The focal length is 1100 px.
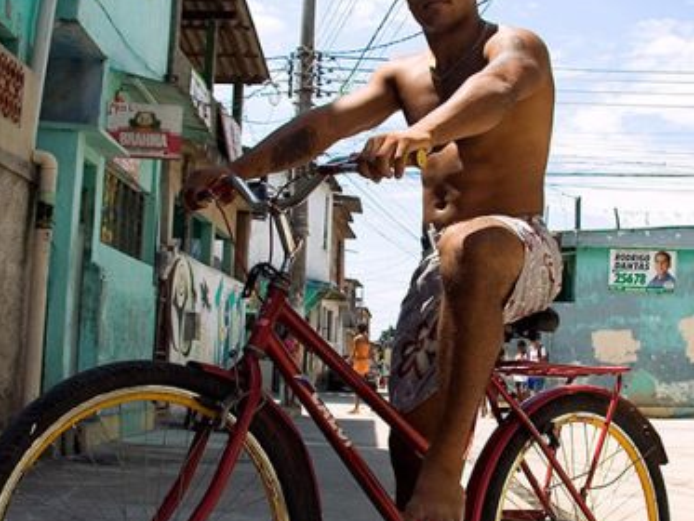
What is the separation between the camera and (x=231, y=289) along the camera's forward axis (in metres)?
19.2

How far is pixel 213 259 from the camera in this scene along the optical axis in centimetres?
1956

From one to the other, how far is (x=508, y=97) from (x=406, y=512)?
98 cm

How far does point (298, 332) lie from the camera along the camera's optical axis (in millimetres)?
2507

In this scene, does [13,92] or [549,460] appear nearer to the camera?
[549,460]

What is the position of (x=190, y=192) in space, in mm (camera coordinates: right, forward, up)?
(-358, 2618, 157)

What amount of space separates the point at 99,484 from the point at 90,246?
7842 millimetres

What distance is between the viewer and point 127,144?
10.3m

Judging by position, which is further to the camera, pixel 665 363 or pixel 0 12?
pixel 665 363

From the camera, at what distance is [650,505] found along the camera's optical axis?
3017 mm

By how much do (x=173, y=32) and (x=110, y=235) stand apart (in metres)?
2.81

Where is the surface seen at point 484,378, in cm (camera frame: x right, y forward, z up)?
(32, 253, -27)

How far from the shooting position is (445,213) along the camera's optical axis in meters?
2.87

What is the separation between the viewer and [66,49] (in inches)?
373

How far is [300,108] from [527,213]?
17118 mm

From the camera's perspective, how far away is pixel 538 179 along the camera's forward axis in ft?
9.41

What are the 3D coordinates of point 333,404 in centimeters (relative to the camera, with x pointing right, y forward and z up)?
(-21, 1949, -253)

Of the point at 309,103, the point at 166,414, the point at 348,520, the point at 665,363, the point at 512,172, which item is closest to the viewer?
the point at 166,414

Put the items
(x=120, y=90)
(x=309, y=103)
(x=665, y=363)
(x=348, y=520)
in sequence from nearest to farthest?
(x=348, y=520) < (x=120, y=90) < (x=309, y=103) < (x=665, y=363)

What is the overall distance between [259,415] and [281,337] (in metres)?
0.21

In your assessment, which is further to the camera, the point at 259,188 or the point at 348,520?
the point at 348,520

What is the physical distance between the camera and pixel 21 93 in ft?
26.2

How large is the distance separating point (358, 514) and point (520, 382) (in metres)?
3.26
